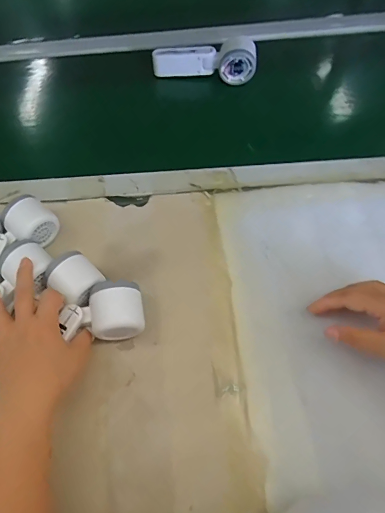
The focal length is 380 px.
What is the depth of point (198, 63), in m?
0.617
